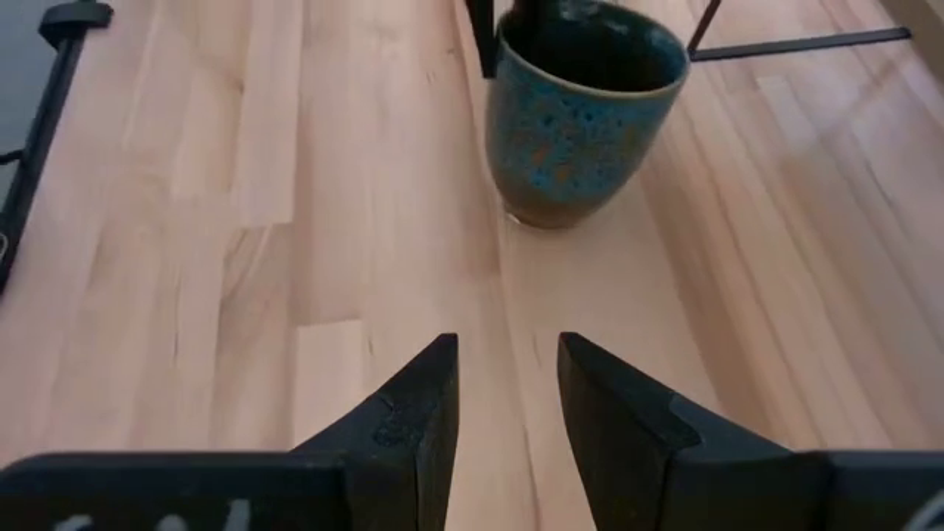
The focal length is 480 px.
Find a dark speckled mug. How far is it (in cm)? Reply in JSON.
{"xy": [592, 73], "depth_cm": 28.1}
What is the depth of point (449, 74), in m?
0.395
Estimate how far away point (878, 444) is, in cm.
26.4
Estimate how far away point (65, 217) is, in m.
0.342
